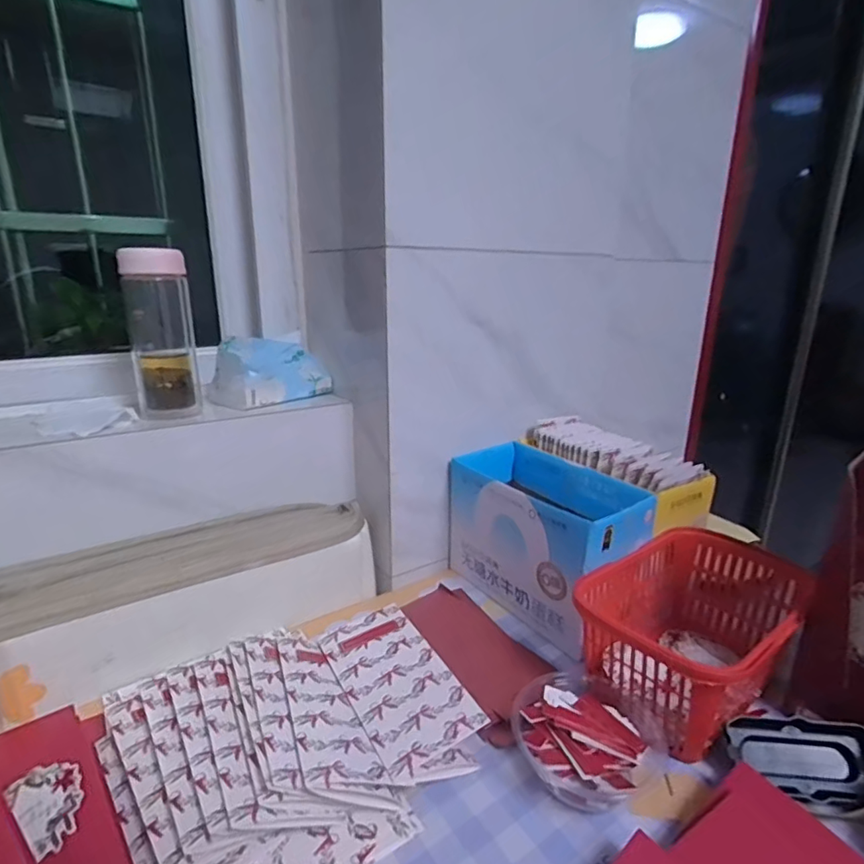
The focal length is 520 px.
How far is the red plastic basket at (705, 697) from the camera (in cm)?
49.7
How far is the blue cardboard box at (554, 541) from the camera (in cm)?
62.9
